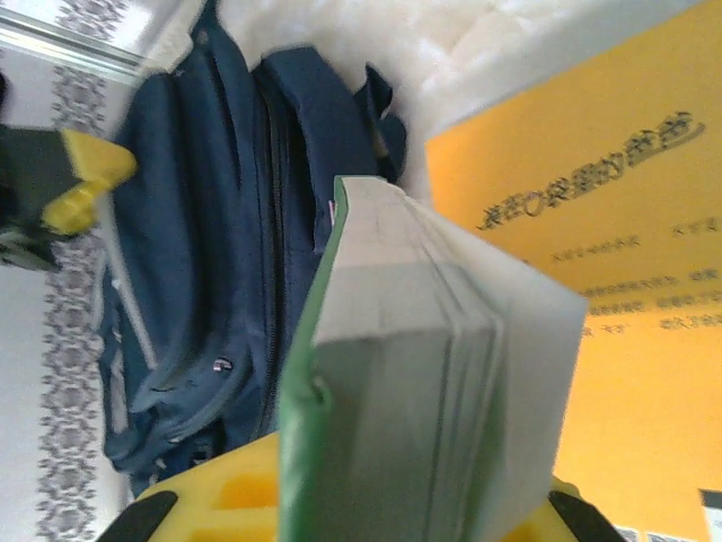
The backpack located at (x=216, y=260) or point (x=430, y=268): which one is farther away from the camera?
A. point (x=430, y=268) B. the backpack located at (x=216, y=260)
B. the backpack located at (x=216, y=260)
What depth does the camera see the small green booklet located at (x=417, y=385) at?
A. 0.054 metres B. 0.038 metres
A. 0.054 metres
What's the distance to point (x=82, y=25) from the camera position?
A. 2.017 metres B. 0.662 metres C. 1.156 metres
B. 0.662 metres
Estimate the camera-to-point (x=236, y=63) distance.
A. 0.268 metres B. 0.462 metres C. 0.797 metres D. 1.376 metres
A. 0.268 metres
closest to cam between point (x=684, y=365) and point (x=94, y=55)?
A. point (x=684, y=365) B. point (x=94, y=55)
A. point (x=684, y=365)
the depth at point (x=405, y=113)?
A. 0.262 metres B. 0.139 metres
A. 0.262 metres
